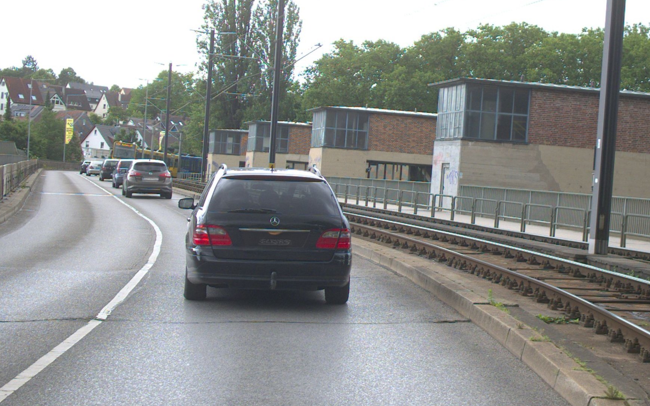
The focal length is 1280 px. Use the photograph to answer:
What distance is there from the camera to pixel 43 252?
19.0 meters

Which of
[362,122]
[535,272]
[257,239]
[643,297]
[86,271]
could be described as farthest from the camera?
[362,122]

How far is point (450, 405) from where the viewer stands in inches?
327

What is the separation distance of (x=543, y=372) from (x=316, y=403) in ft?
6.94

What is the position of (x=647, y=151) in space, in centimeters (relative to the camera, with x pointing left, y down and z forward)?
(-1349, -215, 5349)

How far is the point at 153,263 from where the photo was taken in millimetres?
17808

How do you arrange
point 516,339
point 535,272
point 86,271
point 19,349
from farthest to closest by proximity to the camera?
point 535,272, point 86,271, point 516,339, point 19,349

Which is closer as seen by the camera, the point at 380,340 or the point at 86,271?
the point at 380,340

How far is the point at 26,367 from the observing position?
362 inches

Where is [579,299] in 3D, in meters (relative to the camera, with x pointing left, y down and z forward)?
(-2.76, 1.04, 13.87)

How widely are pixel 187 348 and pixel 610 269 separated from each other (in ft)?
29.3

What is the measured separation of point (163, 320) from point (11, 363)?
3.02m

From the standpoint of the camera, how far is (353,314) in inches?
506

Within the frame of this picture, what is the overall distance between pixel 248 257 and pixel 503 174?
40635 millimetres

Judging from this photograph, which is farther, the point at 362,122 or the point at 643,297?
the point at 362,122

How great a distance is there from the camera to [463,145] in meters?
53.2

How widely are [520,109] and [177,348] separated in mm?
47190

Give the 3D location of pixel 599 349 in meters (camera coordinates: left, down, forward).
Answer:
(-2.39, 1.27, 11.11)

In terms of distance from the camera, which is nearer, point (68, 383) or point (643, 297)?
point (68, 383)

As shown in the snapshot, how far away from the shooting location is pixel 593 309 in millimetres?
13160

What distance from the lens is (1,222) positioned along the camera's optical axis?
24.8m

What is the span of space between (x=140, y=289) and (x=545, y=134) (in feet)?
131

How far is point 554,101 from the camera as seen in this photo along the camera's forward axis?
52630 millimetres
